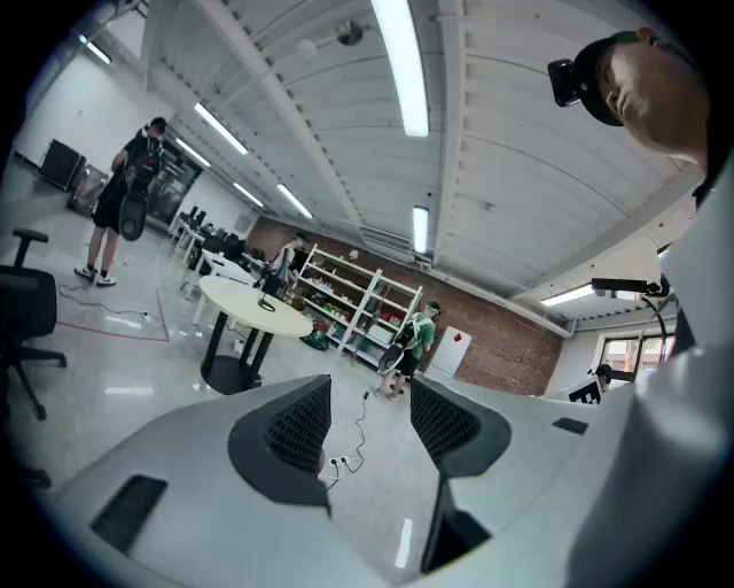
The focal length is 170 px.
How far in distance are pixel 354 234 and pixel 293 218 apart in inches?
83.00

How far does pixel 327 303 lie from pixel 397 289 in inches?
67.72

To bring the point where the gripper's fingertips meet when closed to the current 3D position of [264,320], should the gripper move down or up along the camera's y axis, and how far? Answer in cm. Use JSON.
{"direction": "down", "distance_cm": 12.2}

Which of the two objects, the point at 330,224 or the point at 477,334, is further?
the point at 330,224

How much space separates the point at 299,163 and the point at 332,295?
108.18 inches

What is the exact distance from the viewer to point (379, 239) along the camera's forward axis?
12.234 feet

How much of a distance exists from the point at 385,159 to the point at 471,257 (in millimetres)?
2293

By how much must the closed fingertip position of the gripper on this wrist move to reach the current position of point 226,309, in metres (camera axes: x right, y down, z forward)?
(-0.772, 0.039, 0.680)

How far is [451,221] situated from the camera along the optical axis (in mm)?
2323

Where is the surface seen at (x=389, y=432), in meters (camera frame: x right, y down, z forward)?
(0.244, 1.494, 1.538)

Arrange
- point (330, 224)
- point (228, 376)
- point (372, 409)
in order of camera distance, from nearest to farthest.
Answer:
point (228, 376) < point (372, 409) < point (330, 224)

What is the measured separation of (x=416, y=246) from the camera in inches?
112.02

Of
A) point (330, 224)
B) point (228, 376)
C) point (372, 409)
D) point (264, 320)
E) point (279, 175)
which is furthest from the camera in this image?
point (330, 224)

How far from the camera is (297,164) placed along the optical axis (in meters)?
2.615

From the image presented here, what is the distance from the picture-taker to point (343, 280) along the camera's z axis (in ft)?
13.003

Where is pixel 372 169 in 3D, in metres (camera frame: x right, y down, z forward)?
(0.079, -1.717, 2.103)

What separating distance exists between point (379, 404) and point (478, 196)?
2890 mm

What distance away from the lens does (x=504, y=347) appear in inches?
121.82

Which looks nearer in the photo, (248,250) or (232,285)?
(232,285)

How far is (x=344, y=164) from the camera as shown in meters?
2.228

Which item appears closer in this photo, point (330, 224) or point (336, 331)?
point (336, 331)

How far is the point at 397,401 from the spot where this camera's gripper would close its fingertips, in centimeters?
285.3

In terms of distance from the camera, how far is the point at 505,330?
10.392 ft

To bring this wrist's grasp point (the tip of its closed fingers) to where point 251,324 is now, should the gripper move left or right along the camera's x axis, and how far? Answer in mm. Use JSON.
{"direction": "left", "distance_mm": 643}

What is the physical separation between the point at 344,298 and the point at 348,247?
165.4cm

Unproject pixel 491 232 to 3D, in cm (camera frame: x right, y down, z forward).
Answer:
(175.9, -84.6, 204.8)

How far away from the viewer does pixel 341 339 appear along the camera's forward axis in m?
3.675
